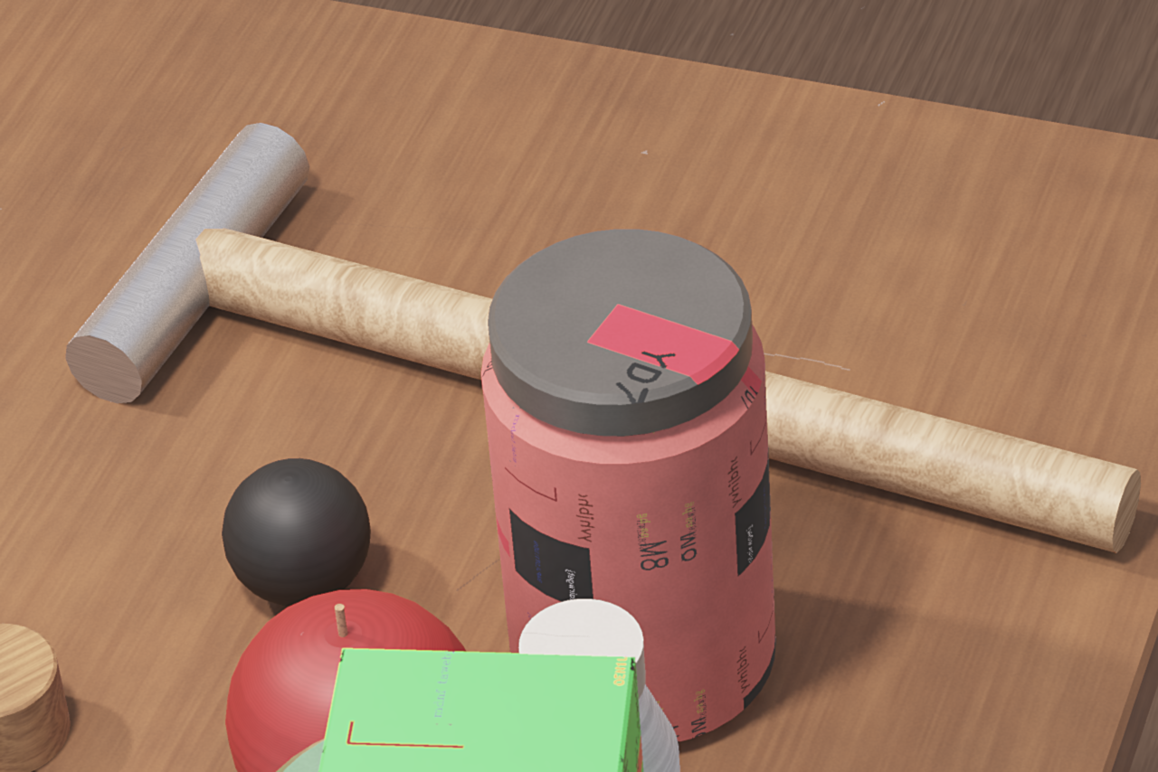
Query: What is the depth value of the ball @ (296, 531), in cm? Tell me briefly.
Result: About 112.4 centimetres.
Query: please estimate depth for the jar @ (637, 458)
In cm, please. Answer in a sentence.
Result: The jar @ (637, 458) sits about 102.4 centimetres away.
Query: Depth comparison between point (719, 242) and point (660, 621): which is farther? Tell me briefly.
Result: Point (719, 242).
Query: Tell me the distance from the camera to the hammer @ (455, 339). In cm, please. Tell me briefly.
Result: Roughly 120.6 centimetres.
